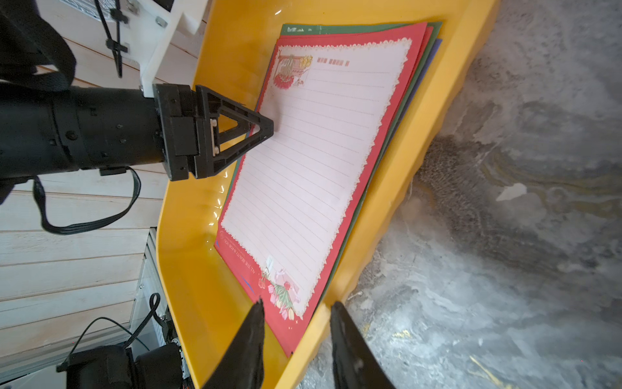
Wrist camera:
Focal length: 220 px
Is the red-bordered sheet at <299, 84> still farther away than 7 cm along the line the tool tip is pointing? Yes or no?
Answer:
yes
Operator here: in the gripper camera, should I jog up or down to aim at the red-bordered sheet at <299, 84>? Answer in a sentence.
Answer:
In image space, the end effector points at the red-bordered sheet at <299, 84> after moving up.
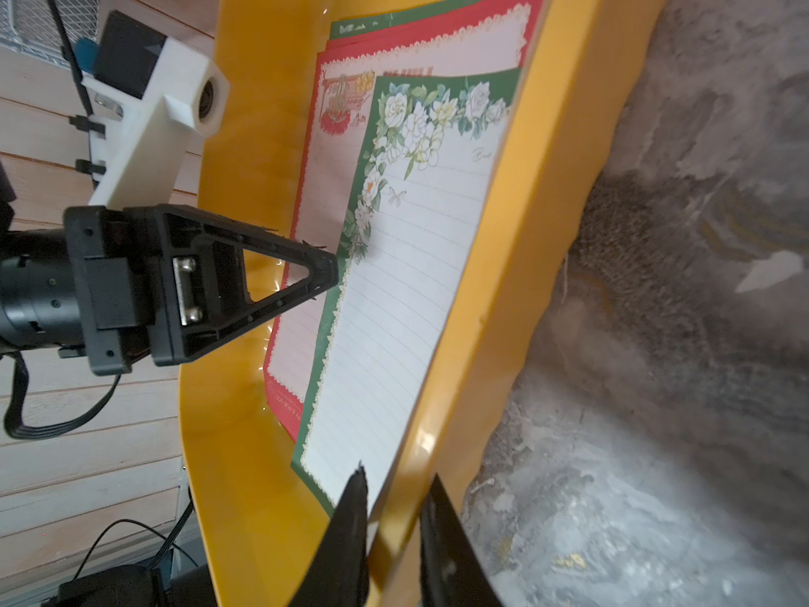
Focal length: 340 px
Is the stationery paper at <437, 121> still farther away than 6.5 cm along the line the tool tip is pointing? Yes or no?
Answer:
yes
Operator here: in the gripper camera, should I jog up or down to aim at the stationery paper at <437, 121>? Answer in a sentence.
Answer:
In image space, the end effector points at the stationery paper at <437, 121> after moving up.
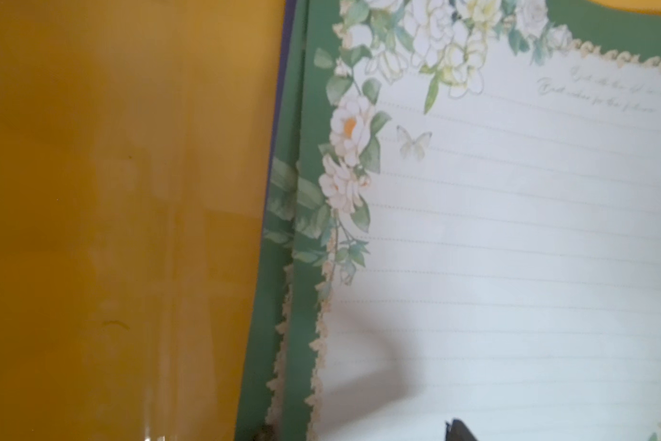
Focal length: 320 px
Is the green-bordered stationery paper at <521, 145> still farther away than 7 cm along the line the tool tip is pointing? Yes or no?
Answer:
no
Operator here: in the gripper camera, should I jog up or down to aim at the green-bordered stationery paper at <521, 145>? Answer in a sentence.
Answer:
In image space, the end effector points at the green-bordered stationery paper at <521, 145> after moving up.
